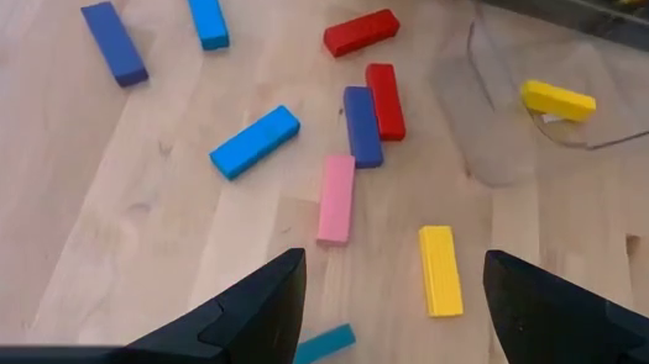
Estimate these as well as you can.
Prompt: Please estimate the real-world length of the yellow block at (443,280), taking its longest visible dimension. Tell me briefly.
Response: 0.072m.

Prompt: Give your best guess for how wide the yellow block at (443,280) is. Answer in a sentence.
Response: I'd estimate 0.026m.

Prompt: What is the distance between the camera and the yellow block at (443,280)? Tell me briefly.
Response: Approximately 0.317m.

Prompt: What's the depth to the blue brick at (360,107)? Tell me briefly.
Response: Close to 0.357m.

